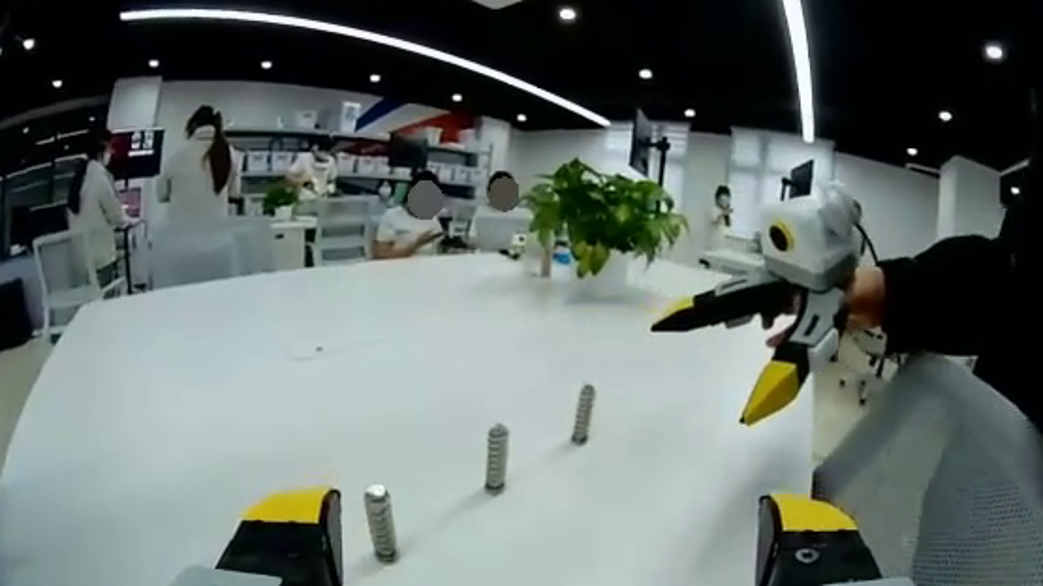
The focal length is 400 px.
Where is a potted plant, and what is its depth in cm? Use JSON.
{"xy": [611, 215], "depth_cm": 88.5}
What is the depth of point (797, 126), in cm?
447.5
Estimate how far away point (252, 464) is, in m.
0.241
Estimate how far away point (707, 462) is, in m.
0.345
